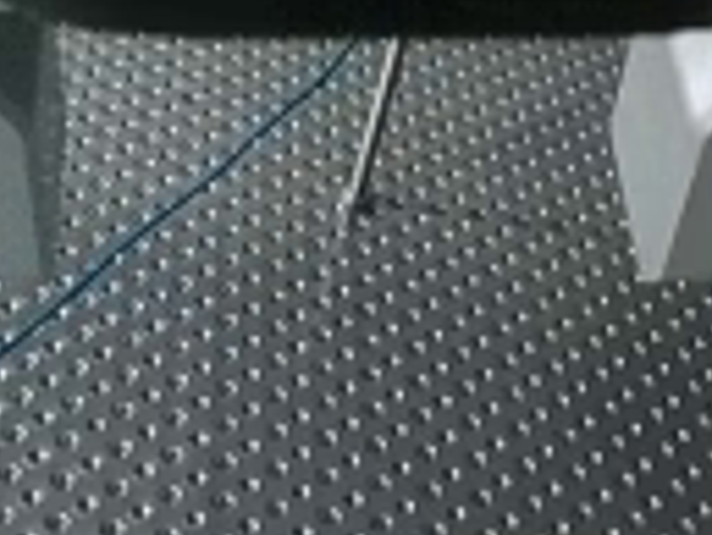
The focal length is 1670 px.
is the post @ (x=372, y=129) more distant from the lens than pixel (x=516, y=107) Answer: no
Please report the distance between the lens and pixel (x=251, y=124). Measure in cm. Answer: 81.3 centimetres, roughly.
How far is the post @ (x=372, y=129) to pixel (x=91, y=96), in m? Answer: Close to 0.144 metres.
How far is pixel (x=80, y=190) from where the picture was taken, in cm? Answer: It's roughly 74.2 centimetres from the lens.
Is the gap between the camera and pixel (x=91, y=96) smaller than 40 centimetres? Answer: no
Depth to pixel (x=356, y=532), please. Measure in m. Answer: I'd estimate 0.625 metres.
